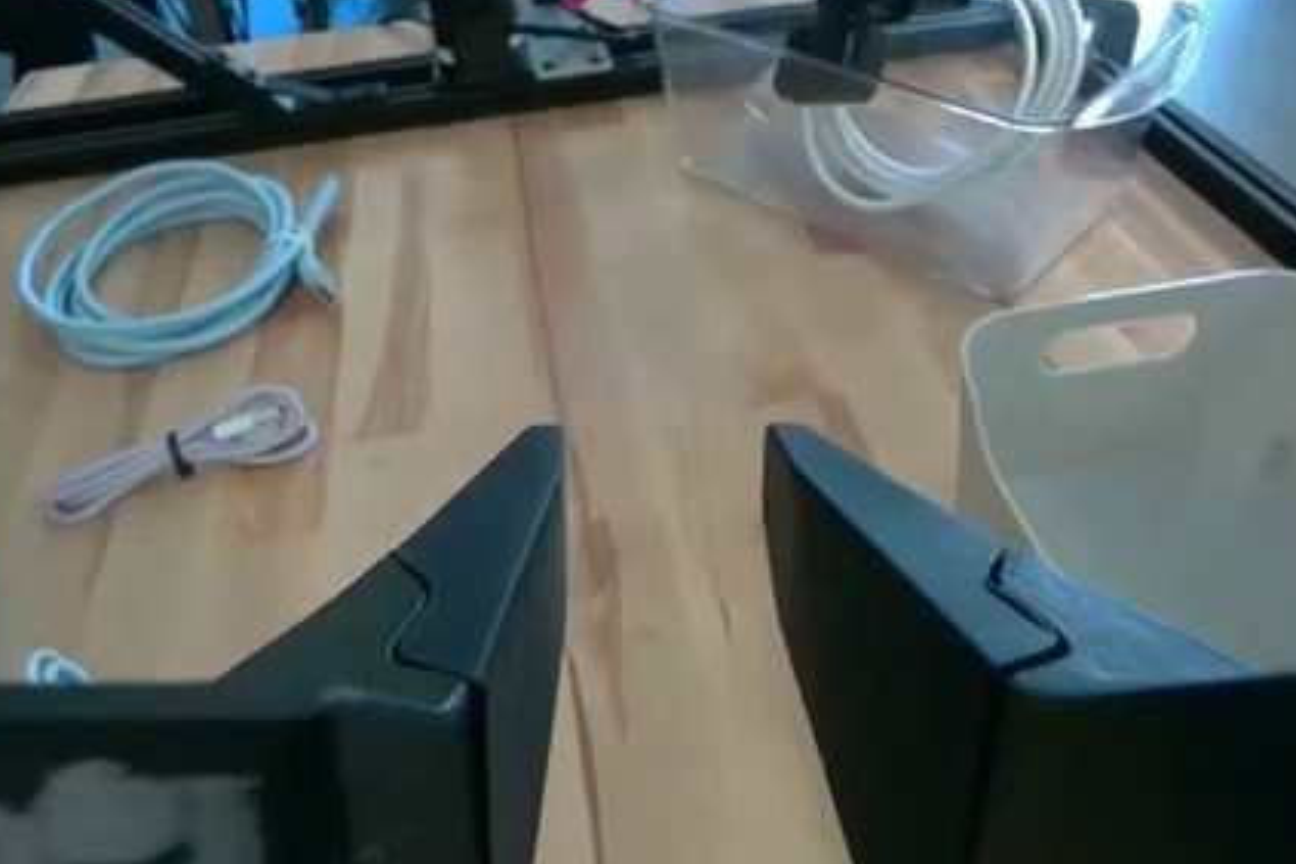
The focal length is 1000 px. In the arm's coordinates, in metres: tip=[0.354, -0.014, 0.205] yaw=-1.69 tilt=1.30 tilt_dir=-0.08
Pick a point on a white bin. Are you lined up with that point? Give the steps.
White bin: pixel (1276, 479)
Spot straight below the gripper: below the image
Gap right in the image ≈ 0.212 m
Gap up in the image ≈ 0.179 m
Image right, in the arm's axes = (cos(yaw), sin(yaw)) = (cos(-1.69), sin(-1.69)) = (-0.119, -0.993)
Image up, in the arm's axes = (-sin(yaw), cos(yaw)) = (0.993, -0.119)
Move = gap right × image right + gap up × image up = 0.212 × (-0.119, -0.993) + 0.179 × (0.993, -0.119) = (0.153, -0.232) m
Target = tip + move = (0.354, -0.014) + (0.153, -0.232) = (0.507, -0.246) m
Length of the move = √(0.153² + (-0.232)²) = 0.278 m
Lined up (within 0.02 m)? 0.278 ≥ 0.02, so no
